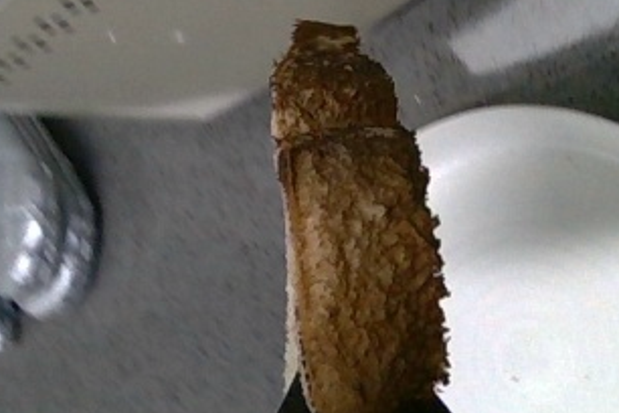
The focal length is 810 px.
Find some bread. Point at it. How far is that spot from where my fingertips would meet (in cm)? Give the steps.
Where the fingertips would meet: pixel (327, 363), depth: about 10.0 cm
Bread: pixel (365, 268), depth: about 8.4 cm
Forward = object depth - fingertip depth = 8.4 - 10.0 = -1.6 cm
Right of the fingertips: about 0.3 cm
Down from the fingertips: about -1.4 cm
Distance = sqrt(forward^2 + right^2 + down^2) = sqrt((-1.6)^2 + 0.3^2 + (-1.4)^2) = 2.1 cm
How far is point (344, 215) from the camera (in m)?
0.08
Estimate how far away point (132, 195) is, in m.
0.46
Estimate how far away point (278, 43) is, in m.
0.31
